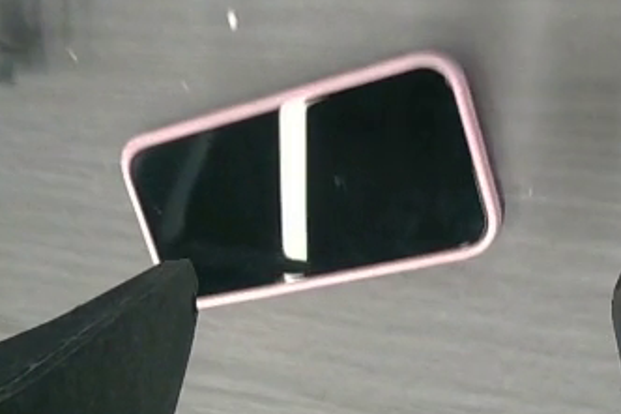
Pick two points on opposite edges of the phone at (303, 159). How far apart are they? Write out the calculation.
Actual size ≈ 7.6 cm
Edges: (284, 93), (340, 281)
Size in the image = sqrt((340 - 284)^2 + (281 - 93)^2) = 196 px
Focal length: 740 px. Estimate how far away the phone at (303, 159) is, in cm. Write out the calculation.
Distance = focal length * actual size / size in the image = 740 * 7.6 / 196 = 28.7 cm
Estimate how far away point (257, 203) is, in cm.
29.4
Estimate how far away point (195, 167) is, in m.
0.30
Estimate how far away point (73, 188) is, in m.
0.33
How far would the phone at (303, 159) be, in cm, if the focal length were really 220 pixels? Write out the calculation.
Distance = focal length * actual size / size in the image = 220 * 7.6 / 196 = 8.5 cm
